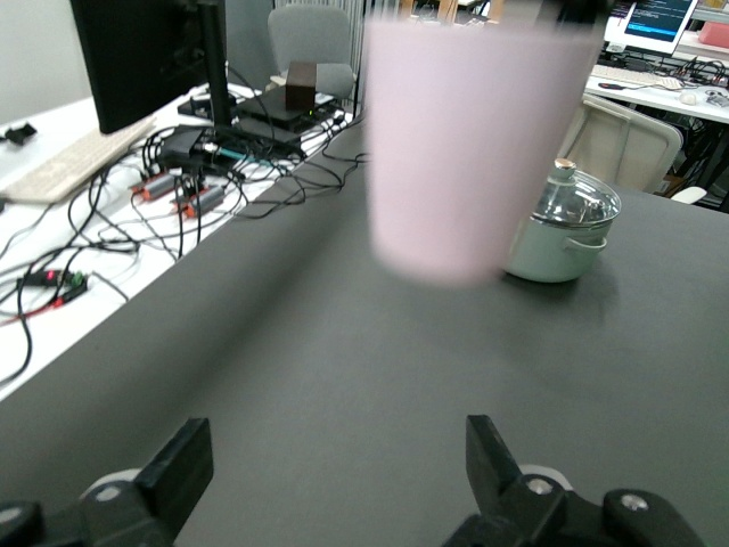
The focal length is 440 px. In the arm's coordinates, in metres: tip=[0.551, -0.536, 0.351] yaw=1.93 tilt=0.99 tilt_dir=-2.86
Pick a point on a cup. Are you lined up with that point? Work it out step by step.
Cup: pixel (474, 148)
Where the gripper would land if lowered vertically: below the image
Offset right in the image ≈ 0.062 m
Offset up in the image ≈ 0.138 m
Image right, in the arm's axes = (cos(yaw), sin(yaw)) = (cos(1.93), sin(1.93)) = (-0.352, 0.936)
Image up, in the arm's axes = (-sin(yaw), cos(yaw)) = (-0.936, -0.352)
Move = offset right × image right + offset up × image up = 0.062 × (-0.352, 0.936) + 0.138 × (-0.936, -0.352) = (-0.151, 0.009) m
Target = tip + move = (0.551, -0.536) + (-0.151, 0.009) = (0.400, -0.527) m
Length of the move = √((-0.151)² + 0.009²) = 0.151 m
Lined up (within 0.02 m)? 0.151 ≥ 0.02, so no
